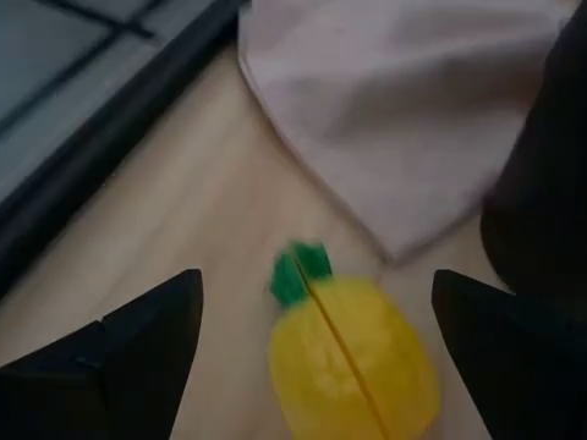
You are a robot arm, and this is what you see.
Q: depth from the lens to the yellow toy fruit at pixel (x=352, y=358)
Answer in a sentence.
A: The yellow toy fruit at pixel (x=352, y=358) sits about 10.5 cm away.
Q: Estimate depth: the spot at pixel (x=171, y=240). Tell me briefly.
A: Roughly 16.5 cm.
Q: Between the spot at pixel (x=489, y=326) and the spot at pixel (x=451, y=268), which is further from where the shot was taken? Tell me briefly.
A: The spot at pixel (x=451, y=268).
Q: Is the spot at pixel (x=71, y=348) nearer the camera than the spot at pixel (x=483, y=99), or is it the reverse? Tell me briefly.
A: The spot at pixel (x=71, y=348) is closest.
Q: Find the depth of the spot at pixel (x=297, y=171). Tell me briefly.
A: 19.1 cm or so.
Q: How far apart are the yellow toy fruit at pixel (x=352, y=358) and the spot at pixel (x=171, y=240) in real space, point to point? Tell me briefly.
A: Straight line: 9.4 cm.
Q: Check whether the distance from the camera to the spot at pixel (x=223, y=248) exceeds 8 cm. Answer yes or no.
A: yes
